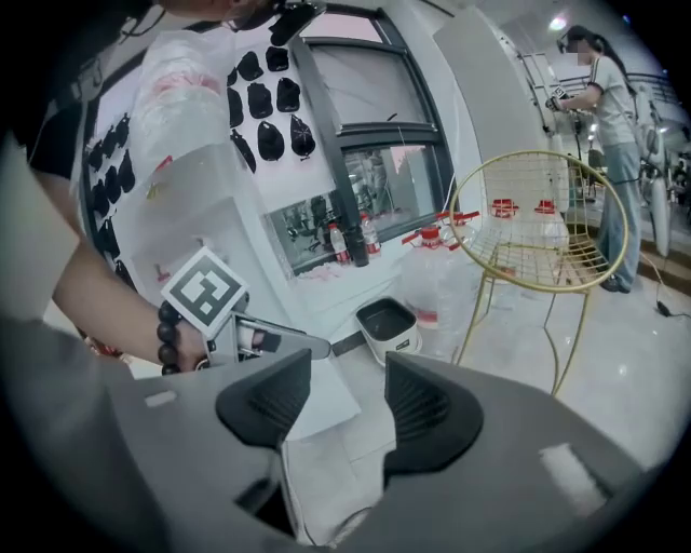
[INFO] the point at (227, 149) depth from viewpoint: 199 mm.
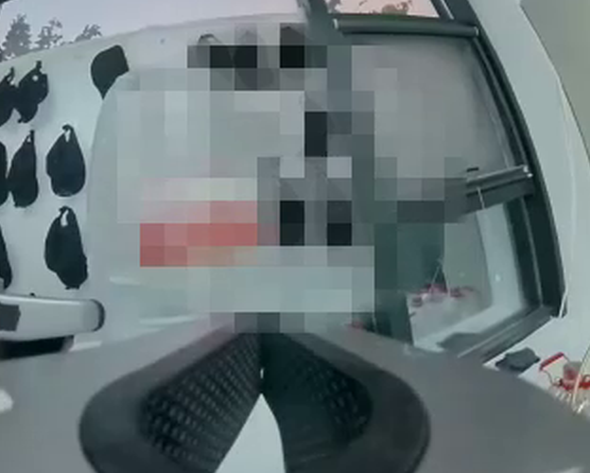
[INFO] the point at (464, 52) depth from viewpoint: 1152 mm.
